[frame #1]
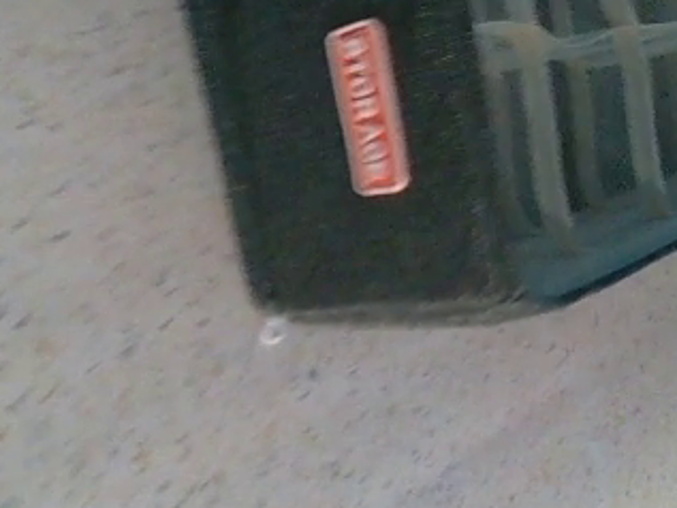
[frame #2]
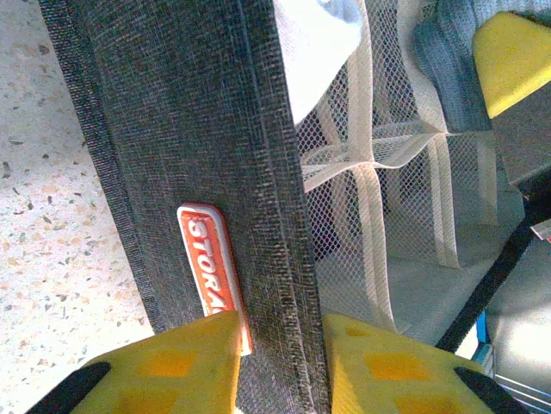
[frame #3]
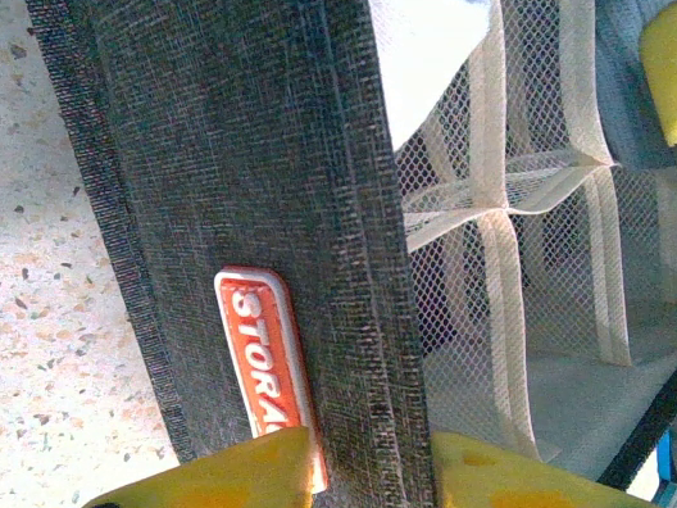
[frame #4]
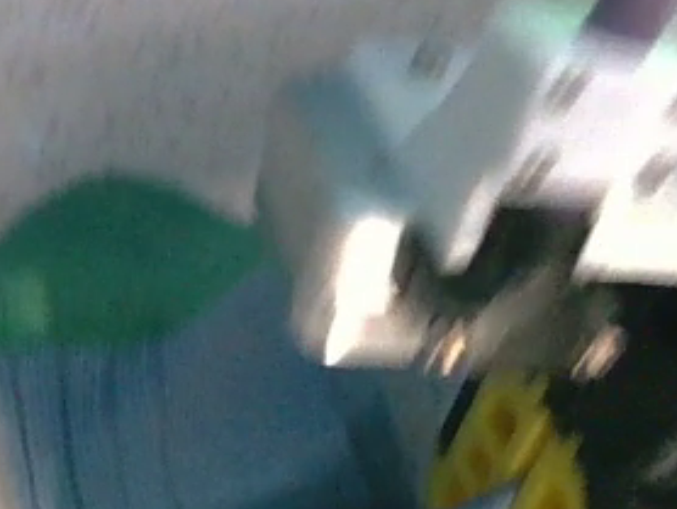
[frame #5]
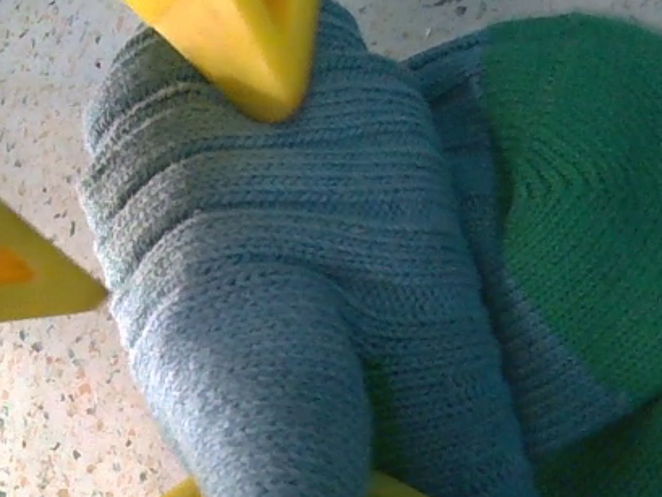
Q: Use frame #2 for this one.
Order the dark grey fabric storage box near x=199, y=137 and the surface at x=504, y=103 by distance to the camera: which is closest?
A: The dark grey fabric storage box near x=199, y=137.
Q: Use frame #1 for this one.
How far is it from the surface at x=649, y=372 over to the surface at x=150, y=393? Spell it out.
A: Thirty-one centimetres.
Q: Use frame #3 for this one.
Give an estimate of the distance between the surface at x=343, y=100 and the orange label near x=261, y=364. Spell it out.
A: Five centimetres.
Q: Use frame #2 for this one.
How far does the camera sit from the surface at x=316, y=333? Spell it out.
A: Eight centimetres.
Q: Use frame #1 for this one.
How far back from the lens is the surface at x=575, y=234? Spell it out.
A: Twenty-seven centimetres.
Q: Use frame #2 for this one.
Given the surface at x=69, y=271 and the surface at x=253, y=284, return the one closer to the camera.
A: The surface at x=253, y=284.
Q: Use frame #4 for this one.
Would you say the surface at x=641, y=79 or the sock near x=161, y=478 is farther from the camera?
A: The sock near x=161, y=478.
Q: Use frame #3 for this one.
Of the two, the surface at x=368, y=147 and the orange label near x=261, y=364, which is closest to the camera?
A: The surface at x=368, y=147.
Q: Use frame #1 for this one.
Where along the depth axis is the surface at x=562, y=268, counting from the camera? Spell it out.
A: Twenty-four centimetres.
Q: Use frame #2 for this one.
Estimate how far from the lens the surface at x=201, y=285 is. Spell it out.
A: Ten centimetres.
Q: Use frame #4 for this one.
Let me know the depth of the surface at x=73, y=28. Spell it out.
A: Twenty-four centimetres.
